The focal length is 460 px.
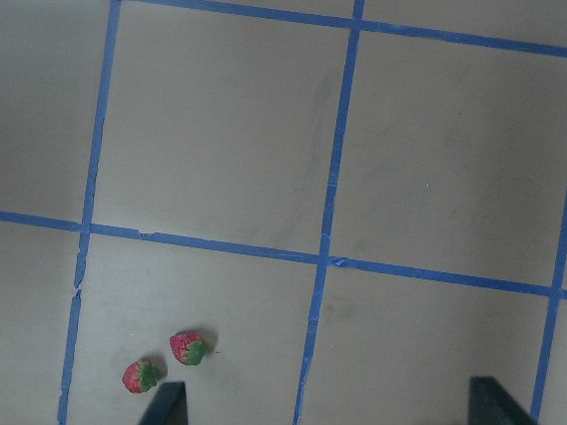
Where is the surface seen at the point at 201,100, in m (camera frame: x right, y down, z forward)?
(-0.083, -0.113, 0.470)

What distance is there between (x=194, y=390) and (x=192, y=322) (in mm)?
71

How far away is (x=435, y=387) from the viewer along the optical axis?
1.529 feet

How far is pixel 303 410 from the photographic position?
1.545 feet

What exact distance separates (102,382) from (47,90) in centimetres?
30.5

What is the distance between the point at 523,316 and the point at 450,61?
10.49 inches

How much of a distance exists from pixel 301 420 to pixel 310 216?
0.210 meters

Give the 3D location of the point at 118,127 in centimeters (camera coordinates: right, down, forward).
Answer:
(-16.7, -8.6, 47.3)

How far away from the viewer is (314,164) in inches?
18.39

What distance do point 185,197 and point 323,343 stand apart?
0.674ft

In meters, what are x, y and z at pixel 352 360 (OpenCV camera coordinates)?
(0.071, 0.151, 0.468)

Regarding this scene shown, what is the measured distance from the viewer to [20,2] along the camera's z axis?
475 millimetres

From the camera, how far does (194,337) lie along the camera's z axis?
452mm

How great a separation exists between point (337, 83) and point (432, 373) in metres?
0.309

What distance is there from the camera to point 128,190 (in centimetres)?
47.4

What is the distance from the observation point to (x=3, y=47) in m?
0.476

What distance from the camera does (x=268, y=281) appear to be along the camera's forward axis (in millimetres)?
471

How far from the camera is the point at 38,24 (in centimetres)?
47.5
